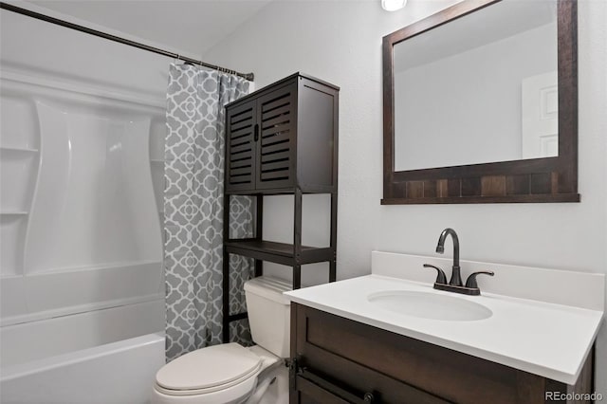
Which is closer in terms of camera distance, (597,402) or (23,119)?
(597,402)

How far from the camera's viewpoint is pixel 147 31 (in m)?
2.68

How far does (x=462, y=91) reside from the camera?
133 cm

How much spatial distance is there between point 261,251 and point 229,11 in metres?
1.70

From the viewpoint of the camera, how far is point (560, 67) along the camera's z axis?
1.08 meters

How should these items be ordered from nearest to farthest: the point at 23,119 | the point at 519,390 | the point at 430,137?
the point at 519,390 → the point at 430,137 → the point at 23,119

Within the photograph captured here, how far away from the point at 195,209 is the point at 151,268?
3.61ft

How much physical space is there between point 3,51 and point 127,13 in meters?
0.82

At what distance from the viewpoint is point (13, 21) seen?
228cm

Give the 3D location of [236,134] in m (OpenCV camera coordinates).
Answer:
(-0.40, -0.40, 2.02)

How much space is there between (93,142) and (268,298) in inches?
76.7

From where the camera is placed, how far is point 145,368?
5.72ft

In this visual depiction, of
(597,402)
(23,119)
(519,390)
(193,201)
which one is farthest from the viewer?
(23,119)

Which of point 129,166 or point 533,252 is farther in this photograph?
point 129,166

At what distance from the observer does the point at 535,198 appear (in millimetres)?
1114

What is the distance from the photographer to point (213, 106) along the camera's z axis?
2092 millimetres

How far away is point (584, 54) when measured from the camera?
3.43 ft

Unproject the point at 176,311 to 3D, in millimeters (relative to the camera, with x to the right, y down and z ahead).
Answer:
(-709, 613, 1910)

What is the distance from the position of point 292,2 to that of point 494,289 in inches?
75.3

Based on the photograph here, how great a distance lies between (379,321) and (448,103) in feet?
3.05

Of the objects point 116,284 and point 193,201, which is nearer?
point 193,201

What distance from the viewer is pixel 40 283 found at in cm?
233

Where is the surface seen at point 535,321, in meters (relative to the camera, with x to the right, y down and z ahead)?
(0.63, 0.32, 0.92)
